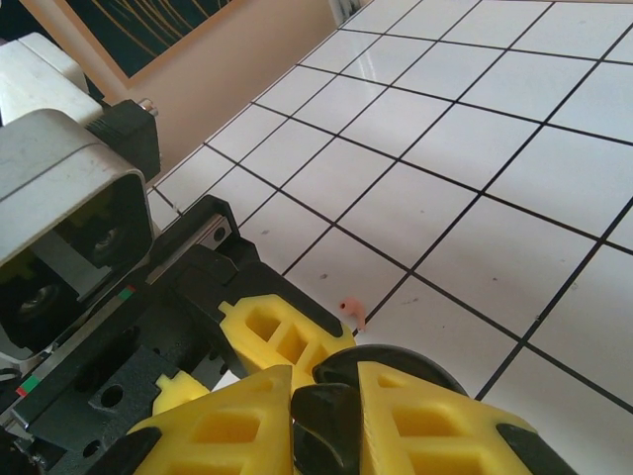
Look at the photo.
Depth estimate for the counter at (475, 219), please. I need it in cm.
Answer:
33.8 cm
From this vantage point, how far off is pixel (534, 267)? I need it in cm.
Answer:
29.4 cm
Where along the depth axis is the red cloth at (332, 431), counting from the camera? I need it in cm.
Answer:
No red cloth in this image
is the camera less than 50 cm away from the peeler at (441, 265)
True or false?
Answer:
No peeler visible
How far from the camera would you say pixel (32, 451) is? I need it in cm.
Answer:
11.6 cm
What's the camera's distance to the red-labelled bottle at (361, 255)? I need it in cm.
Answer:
Red-labelled bottle not visible
